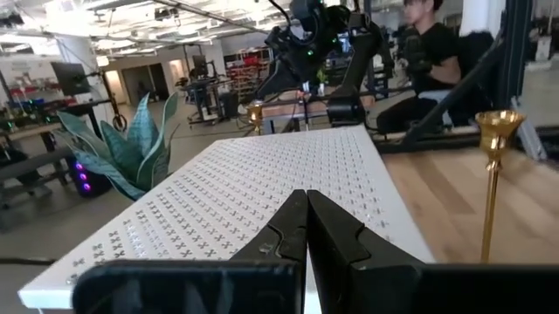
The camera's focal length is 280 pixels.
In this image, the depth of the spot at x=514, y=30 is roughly 0.595 meters.
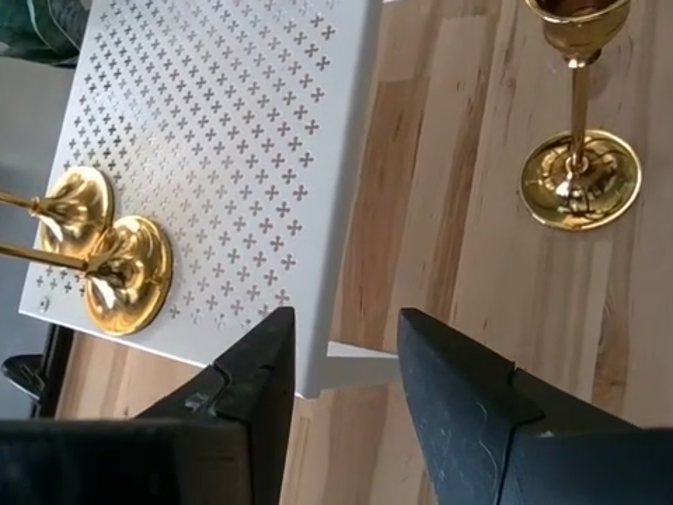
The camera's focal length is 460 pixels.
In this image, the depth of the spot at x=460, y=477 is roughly 0.073 meters.
